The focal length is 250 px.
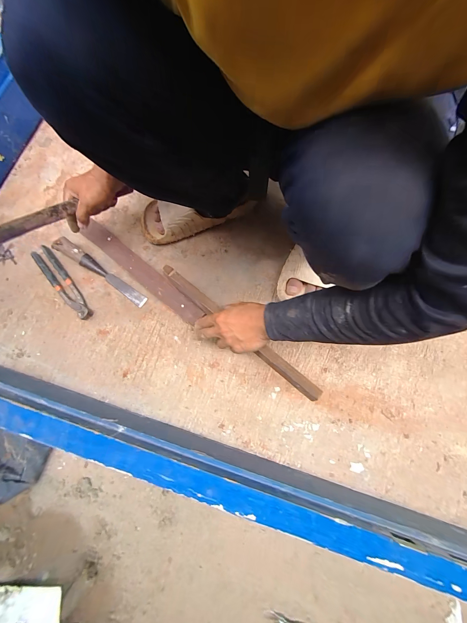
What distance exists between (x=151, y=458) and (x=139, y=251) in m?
0.46

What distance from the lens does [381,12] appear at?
139 millimetres

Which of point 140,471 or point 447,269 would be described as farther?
point 140,471

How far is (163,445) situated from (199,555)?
0.24 m

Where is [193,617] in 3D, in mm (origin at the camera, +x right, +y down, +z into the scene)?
(-72, 544, 451)

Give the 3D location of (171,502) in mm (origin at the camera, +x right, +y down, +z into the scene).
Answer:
(-120, 374, 495)

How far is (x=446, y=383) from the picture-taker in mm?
551

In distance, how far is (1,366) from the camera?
54.8 cm

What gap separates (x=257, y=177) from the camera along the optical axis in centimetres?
39.5

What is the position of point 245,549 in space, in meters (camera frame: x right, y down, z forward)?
(0.023, 0.449, 0.478)

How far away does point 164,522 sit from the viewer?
48.5 centimetres

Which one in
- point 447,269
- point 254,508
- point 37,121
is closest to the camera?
point 447,269

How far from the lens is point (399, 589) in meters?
0.47

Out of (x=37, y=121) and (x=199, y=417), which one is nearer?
(x=199, y=417)

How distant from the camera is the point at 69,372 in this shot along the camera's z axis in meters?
0.56

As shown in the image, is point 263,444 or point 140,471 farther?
point 263,444

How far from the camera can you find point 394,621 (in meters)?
0.46

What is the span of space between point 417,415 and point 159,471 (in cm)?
52.7

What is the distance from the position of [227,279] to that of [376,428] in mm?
458

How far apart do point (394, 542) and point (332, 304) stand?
35.7cm

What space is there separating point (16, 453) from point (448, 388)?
89.8cm

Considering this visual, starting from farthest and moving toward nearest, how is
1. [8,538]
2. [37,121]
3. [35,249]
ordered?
[37,121], [35,249], [8,538]

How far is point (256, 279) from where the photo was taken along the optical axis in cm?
60.3
